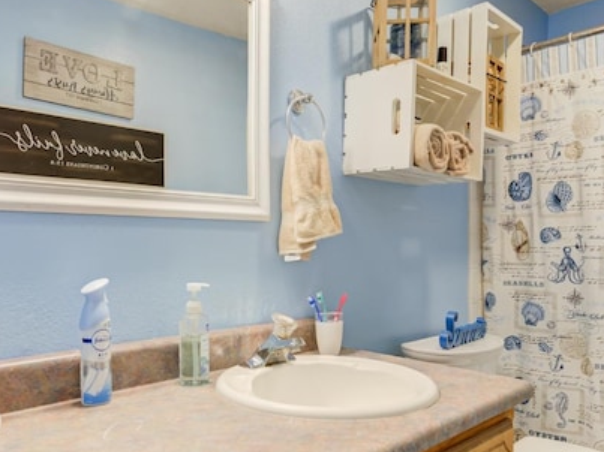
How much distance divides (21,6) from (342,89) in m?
0.93

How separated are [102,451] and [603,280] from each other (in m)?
1.92

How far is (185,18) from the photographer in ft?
3.75

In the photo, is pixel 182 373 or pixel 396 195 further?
pixel 396 195

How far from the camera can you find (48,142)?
898 millimetres

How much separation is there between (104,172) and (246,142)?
40 cm

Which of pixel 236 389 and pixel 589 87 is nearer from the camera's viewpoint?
pixel 236 389

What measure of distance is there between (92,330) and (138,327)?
182 mm

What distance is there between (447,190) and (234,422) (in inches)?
59.8

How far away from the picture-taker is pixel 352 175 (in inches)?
62.4

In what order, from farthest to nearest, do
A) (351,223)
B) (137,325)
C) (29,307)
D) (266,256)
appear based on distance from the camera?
(351,223) → (266,256) → (137,325) → (29,307)

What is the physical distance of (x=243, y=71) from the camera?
1.26 meters

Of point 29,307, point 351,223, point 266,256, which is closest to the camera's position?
point 29,307

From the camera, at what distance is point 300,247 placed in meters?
1.31

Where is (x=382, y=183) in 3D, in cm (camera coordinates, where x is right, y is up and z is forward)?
(26, 14, 173)

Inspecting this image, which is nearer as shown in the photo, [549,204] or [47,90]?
[47,90]

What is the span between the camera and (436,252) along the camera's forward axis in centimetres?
201

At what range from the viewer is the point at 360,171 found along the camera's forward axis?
1531mm

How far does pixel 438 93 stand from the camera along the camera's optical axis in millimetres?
1688

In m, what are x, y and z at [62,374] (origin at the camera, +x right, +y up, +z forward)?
(-0.43, -0.27, 0.87)

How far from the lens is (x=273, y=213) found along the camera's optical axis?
1334 millimetres

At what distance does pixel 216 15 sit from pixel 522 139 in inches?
58.0

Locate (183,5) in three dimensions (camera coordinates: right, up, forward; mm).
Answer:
(-269, 500, 1141)
